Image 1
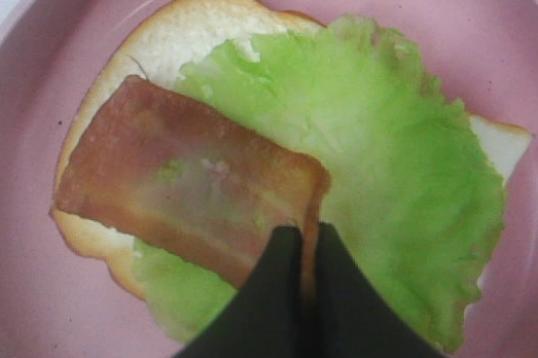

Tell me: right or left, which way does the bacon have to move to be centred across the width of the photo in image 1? right
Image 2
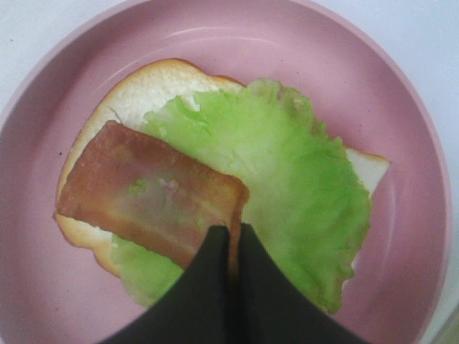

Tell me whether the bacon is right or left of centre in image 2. left
